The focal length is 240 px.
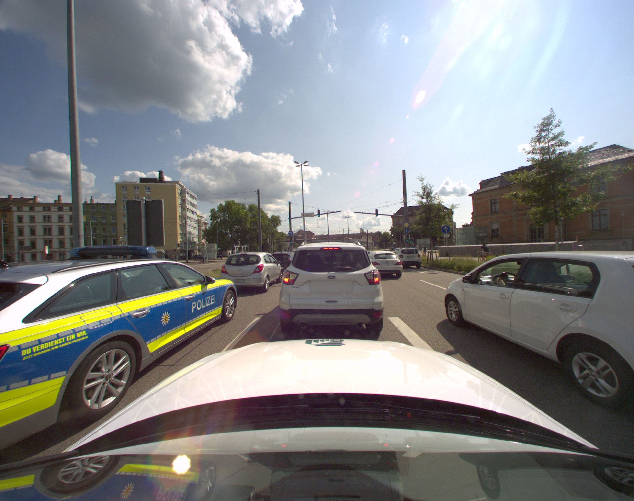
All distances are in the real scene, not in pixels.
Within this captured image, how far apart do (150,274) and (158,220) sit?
5.89m

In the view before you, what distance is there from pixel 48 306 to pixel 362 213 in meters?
27.8

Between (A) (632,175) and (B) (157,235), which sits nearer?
(B) (157,235)

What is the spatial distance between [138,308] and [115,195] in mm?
87676

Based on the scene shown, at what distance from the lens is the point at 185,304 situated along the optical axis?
3.55m

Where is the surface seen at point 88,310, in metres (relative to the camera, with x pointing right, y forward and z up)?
(-2.14, 2.18, -0.56)

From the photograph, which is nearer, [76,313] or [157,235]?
[76,313]

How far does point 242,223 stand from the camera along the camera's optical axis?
7781cm

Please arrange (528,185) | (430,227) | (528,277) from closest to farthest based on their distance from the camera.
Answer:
1. (528,277)
2. (528,185)
3. (430,227)

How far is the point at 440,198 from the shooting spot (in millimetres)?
18927

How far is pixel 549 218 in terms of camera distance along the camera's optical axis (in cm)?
865

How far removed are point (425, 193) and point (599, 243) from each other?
2251 cm

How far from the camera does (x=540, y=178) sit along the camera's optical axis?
348 inches

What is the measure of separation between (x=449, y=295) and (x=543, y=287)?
6.83ft

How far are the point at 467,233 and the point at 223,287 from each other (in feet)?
136

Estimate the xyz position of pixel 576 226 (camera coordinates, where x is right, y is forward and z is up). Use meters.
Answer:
(35.11, 32.61, 3.07)

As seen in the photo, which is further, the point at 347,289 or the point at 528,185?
the point at 528,185

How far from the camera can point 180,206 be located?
74541 mm

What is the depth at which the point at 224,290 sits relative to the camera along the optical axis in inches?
191

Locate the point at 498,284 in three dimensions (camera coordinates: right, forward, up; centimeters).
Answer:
(292, 391, -57)

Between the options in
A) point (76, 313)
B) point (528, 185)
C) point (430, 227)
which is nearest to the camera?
point (76, 313)

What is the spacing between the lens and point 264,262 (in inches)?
349

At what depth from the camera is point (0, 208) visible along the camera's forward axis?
207 ft
